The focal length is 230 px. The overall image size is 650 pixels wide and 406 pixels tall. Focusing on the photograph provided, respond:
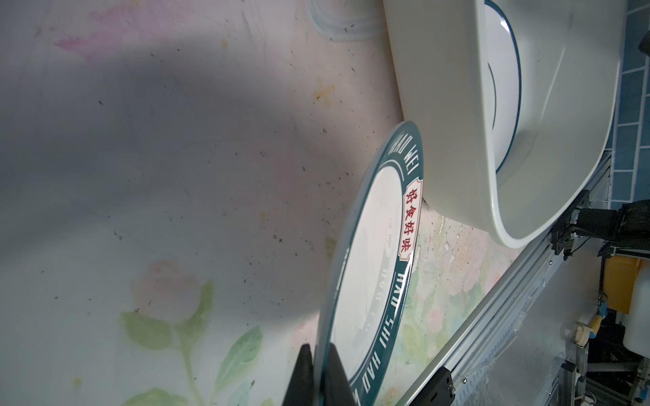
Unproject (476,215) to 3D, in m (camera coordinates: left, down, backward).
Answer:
(-0.148, -0.005, -0.210)

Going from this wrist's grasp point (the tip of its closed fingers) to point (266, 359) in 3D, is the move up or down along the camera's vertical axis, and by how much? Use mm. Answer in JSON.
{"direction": "down", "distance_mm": 66}

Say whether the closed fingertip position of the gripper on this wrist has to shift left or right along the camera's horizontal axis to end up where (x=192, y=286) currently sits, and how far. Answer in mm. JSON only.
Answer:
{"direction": "left", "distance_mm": 92}

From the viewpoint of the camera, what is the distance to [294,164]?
0.635 feet

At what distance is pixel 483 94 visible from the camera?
16.0 cm

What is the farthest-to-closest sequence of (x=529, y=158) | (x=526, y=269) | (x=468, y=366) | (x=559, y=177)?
(x=526, y=269) > (x=468, y=366) > (x=529, y=158) > (x=559, y=177)

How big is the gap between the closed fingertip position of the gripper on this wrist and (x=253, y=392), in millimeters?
157

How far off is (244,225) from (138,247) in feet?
0.228

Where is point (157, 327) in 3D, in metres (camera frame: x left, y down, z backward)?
(0.114, 0.071, -0.164)

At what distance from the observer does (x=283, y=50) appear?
176 millimetres

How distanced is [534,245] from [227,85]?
2.070 feet

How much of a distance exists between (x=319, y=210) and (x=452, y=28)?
159mm

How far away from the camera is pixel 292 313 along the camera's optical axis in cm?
21.4

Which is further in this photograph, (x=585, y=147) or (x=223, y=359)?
(x=585, y=147)

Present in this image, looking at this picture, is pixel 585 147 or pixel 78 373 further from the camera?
pixel 585 147

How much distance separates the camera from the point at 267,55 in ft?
0.561

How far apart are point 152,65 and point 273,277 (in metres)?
0.162

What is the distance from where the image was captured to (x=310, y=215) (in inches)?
8.17

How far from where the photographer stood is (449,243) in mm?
325

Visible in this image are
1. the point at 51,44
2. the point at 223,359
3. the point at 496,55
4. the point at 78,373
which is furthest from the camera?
the point at 496,55

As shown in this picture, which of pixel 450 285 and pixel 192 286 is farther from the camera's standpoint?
pixel 450 285

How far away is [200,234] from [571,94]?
1.683ft

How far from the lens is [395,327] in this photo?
0.203 meters

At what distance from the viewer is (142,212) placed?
0.490 ft

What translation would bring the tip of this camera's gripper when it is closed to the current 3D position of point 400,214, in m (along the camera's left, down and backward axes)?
(-0.067, -0.056, -0.083)

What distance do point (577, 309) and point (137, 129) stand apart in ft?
3.724

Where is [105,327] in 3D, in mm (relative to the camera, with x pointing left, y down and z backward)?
(139, 64, -149)
